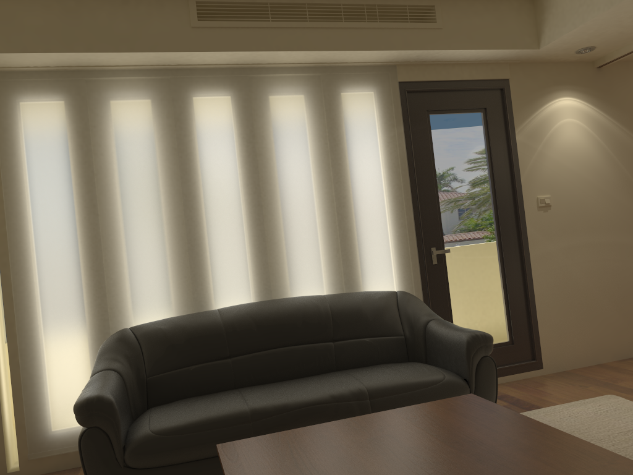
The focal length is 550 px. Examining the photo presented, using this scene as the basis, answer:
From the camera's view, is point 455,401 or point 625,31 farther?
point 625,31

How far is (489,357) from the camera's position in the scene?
3227 millimetres

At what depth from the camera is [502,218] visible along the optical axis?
451 centimetres

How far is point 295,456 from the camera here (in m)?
2.02

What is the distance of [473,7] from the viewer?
4.16 meters

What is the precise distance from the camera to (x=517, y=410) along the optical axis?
12.1 ft

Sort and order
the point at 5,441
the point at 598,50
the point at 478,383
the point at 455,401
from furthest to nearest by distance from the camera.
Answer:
the point at 598,50 > the point at 5,441 > the point at 478,383 > the point at 455,401

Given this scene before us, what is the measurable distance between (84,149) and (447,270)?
111 inches

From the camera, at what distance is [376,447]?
2022mm

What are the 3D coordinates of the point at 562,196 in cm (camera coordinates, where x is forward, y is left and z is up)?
(465, -208, 35)

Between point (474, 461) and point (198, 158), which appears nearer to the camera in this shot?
point (474, 461)

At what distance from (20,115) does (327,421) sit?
2.72 metres

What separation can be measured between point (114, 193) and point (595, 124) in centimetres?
401

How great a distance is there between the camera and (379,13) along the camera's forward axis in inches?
155

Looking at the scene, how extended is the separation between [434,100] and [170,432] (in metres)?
3.14

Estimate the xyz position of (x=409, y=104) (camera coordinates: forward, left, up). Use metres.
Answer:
(4.33, -0.74, 1.05)

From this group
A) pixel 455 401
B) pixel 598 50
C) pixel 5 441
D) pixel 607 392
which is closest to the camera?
pixel 455 401

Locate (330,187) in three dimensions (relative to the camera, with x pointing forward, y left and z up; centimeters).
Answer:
(408, -10, 38)

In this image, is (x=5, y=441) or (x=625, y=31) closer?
(x=5, y=441)

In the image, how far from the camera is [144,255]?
370 cm

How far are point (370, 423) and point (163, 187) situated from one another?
2241 mm

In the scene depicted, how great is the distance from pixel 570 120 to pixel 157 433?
13.4ft

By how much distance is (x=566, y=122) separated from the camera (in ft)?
15.4
